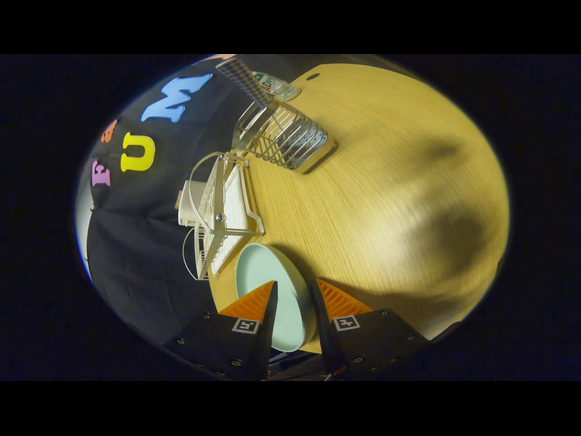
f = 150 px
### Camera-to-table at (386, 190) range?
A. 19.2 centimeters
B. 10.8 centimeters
B

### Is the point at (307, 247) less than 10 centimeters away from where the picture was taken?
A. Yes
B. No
B

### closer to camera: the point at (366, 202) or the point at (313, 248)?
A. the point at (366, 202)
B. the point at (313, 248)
A

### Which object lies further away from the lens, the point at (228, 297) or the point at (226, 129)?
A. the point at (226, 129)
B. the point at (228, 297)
A

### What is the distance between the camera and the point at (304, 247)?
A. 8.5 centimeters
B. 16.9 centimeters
B

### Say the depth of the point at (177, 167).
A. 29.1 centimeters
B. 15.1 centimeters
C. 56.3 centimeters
C

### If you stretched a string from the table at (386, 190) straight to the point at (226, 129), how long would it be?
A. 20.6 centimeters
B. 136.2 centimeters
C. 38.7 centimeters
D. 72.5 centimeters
D

